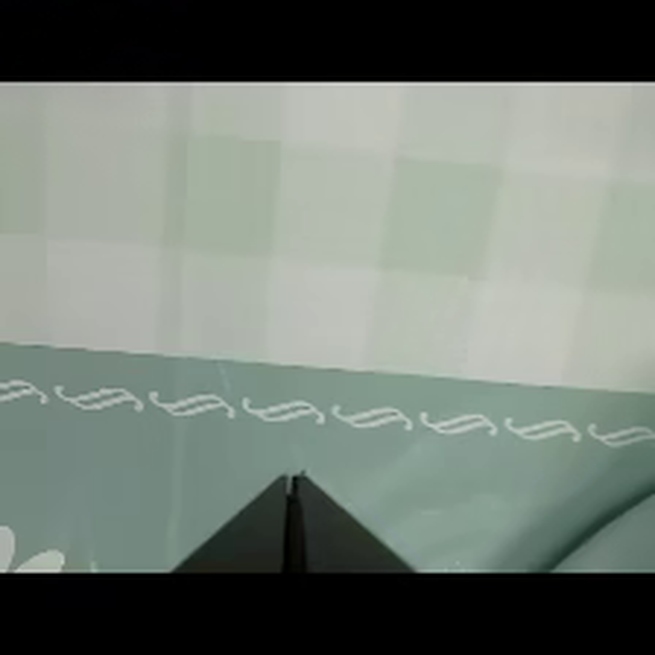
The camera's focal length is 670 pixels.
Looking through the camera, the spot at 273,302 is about 262 mm away.
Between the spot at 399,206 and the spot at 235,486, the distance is 133 mm.
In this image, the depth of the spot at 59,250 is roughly 250 mm.
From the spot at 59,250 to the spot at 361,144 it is 118 mm.
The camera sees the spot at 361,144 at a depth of 248 mm.
